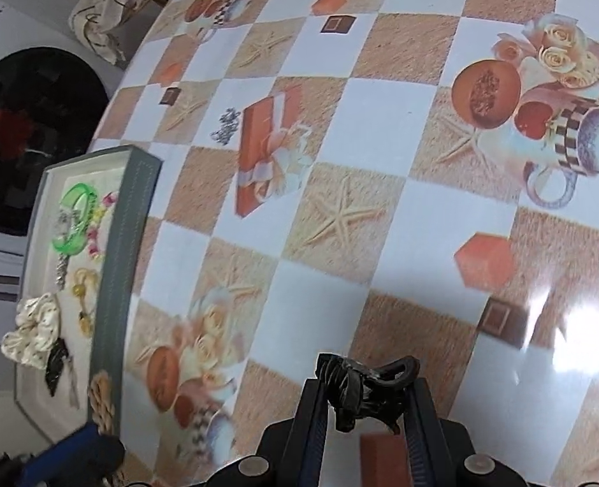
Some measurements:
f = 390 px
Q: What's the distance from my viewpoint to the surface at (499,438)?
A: 15.9 cm
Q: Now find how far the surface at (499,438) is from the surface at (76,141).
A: 114.7 cm
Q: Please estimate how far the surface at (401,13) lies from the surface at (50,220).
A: 44.8 cm
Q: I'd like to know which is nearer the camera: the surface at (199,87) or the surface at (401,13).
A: the surface at (401,13)
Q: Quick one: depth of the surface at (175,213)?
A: 31.3 cm
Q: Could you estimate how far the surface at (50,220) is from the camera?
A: 42.9 cm
